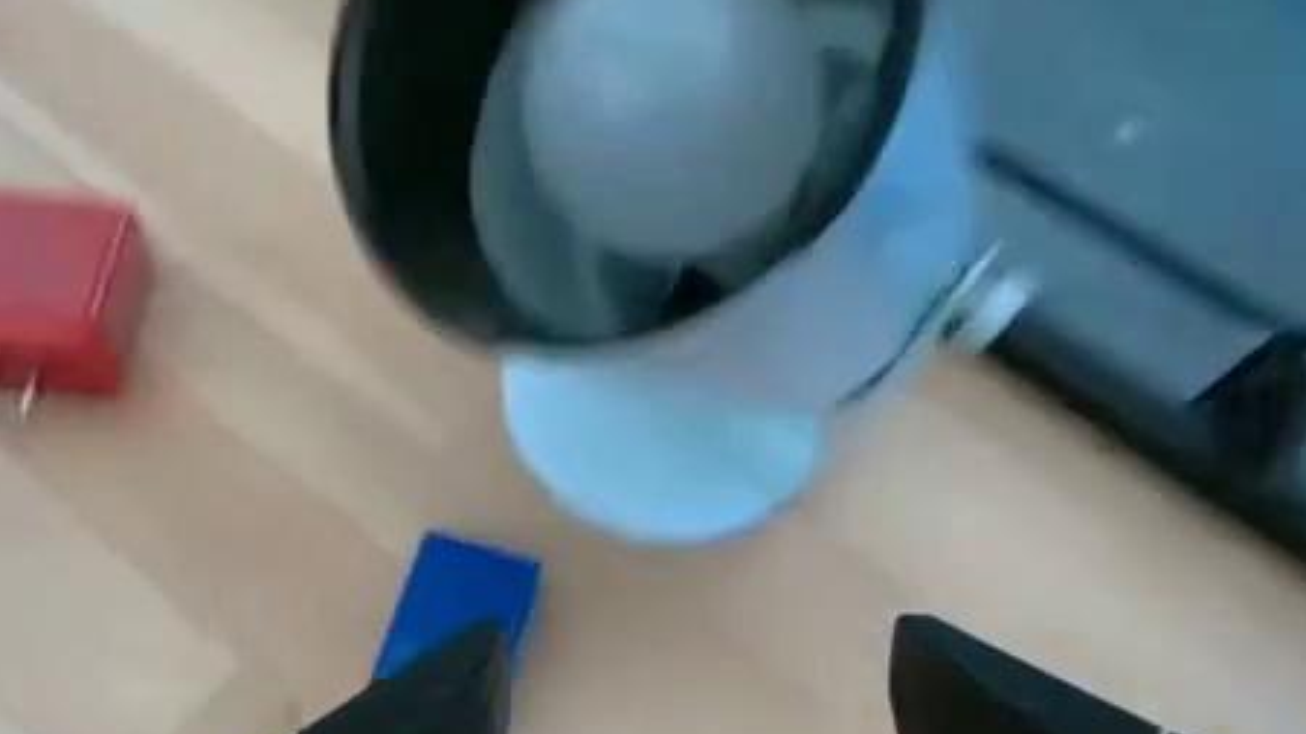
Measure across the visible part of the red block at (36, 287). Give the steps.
Real size ~ 5.8 cm
Endpoints: (28, 384), (45, 196)
Size in the image = sqrt((45 - 28)**2 + (384 - 196)**2) = 189 px
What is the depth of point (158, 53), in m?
0.351
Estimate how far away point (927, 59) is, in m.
0.137
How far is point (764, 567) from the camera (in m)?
0.292
